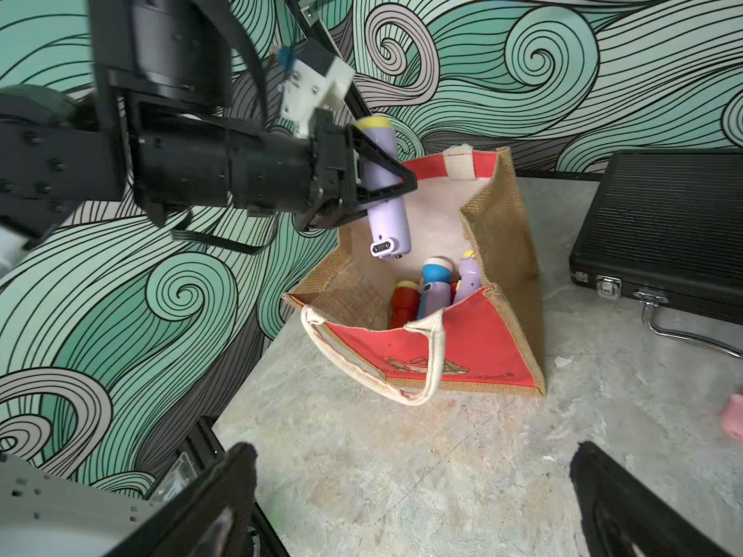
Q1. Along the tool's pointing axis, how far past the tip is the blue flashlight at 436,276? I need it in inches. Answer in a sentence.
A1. The forward distance from the fingertips along the gripper's axis to the blue flashlight at 436,276 is 15.5 inches.

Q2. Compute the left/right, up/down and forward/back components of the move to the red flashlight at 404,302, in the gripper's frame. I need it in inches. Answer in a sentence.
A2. Measured from the fingertips in the end effector's frame, the red flashlight at 404,302 lies 0.3 inches left, 7.1 inches down and 15.6 inches forward.

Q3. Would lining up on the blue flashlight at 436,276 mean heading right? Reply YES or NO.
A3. YES

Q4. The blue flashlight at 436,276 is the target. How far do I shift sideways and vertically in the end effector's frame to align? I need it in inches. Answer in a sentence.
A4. The alignment correction needed for the blue flashlight at 436,276 in the tool frame is 1.8 inches right and 5.3 inches down.

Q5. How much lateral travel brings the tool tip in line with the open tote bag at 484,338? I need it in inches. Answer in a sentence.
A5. To line the gripper up with the open tote bag at 484,338, it needs to move 2.9 inches right.

